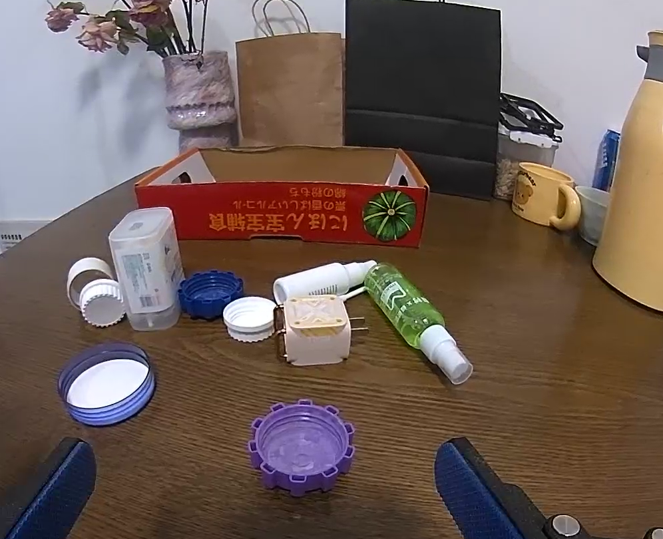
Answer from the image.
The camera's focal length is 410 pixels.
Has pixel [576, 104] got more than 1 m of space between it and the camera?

Nope.

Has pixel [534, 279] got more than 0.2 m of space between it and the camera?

Yep.

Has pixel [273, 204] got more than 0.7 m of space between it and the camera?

Nope.

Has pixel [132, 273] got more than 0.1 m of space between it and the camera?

Yep.

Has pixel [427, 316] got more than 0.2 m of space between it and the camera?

Yep.

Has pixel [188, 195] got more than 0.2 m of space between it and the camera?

Yep.

